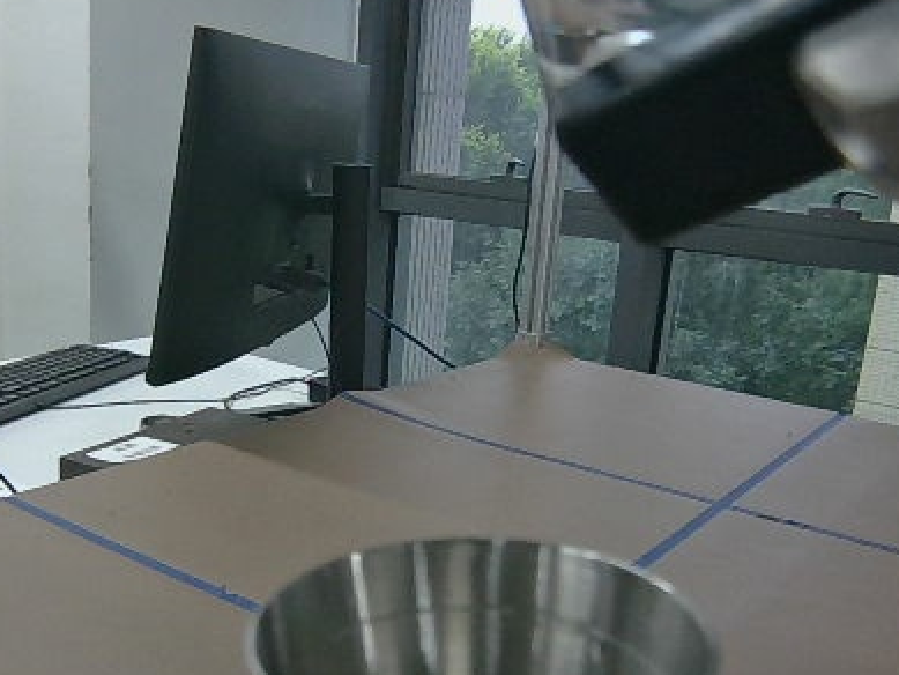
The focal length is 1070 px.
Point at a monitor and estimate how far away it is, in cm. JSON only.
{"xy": [273, 114], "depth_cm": 106.0}
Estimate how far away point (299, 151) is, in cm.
115.3
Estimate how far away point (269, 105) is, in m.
1.048
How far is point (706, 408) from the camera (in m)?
1.174
